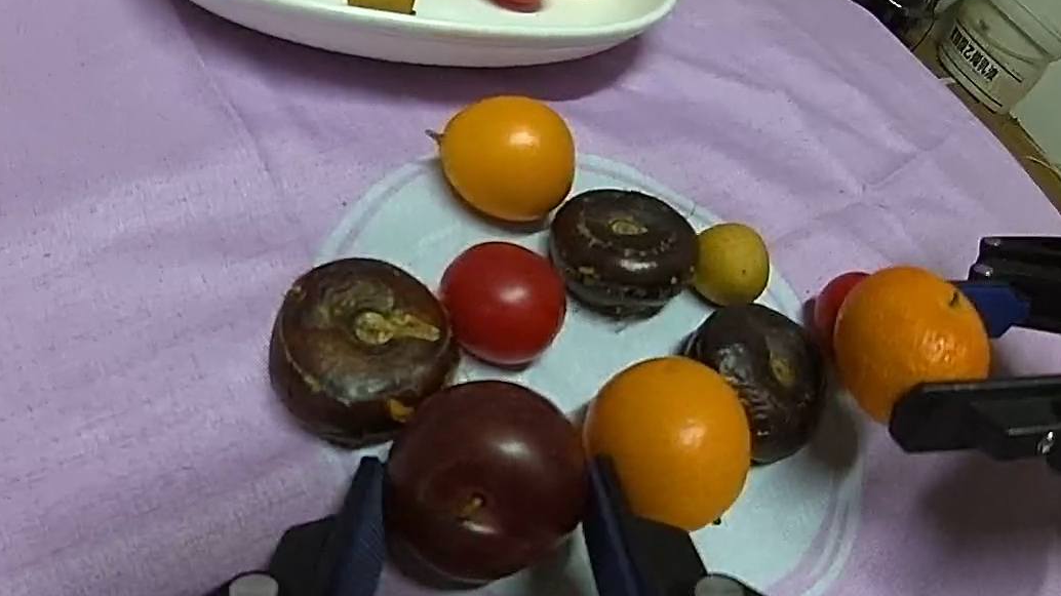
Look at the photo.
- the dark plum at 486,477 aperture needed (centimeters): 3.5
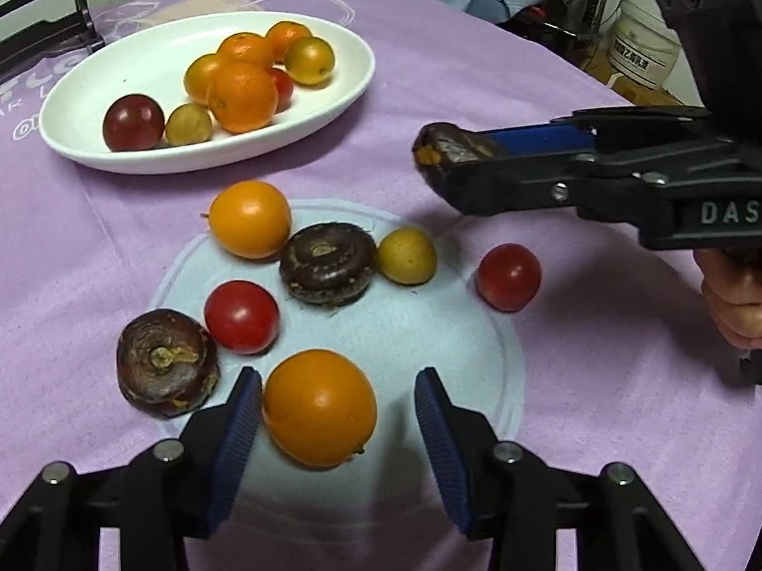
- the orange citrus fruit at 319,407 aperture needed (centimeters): 3.7
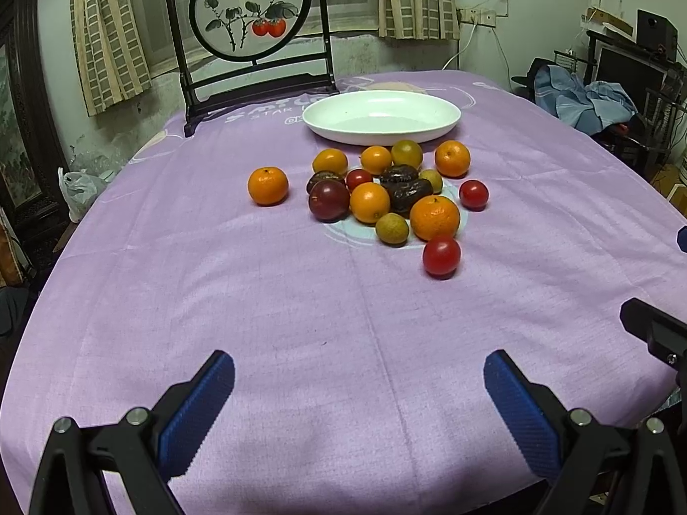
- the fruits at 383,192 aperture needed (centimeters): 3.6
